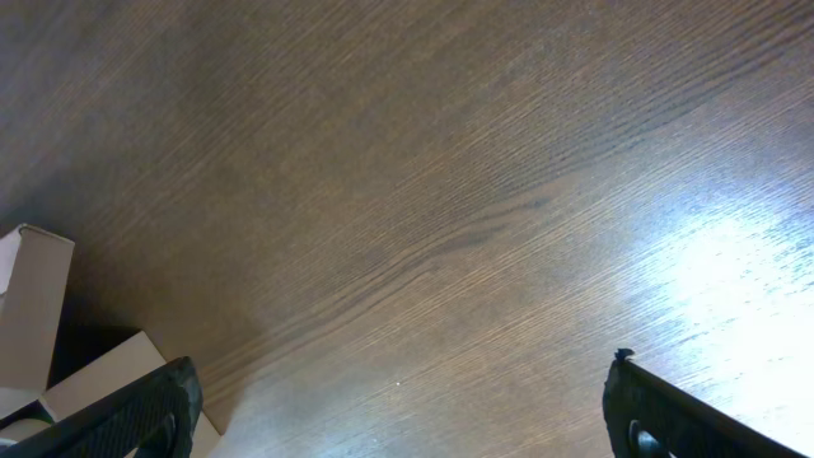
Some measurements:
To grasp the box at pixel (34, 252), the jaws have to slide left.
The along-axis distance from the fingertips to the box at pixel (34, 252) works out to nine inches.
